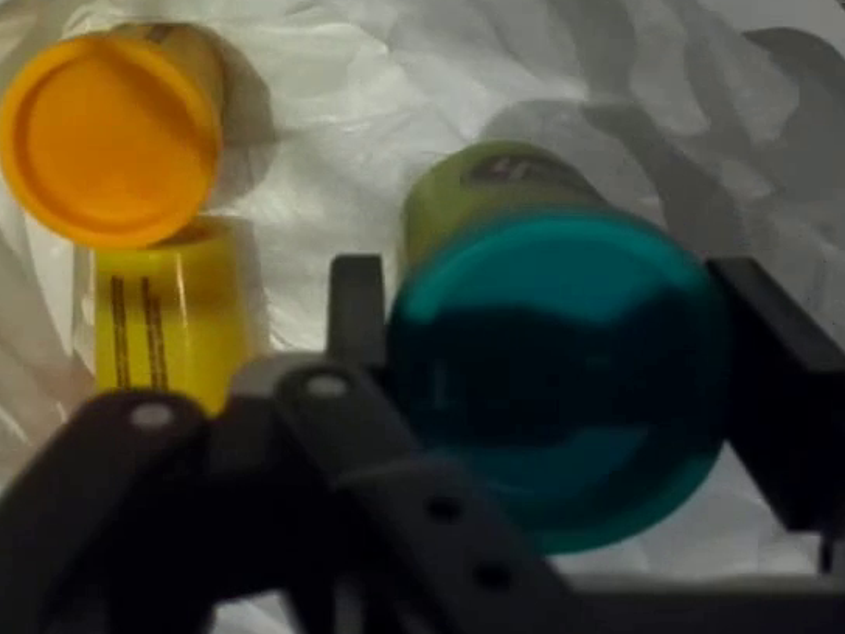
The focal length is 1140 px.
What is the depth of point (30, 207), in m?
0.26
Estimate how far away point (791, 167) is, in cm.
26.6
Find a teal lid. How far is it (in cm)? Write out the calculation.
Location: (559, 316)
Opposite edges: (442, 246), (704, 476)
Size in pixels = √((704 − 442)² + (476 − 246)²) = 349 px
Physical size ≈ 4.9 cm
Depth = focal length × physical size ÷ size in pixels = 1140 × 4.9 ÷ 349 = 16.0 cm
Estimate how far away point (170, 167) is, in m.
0.26
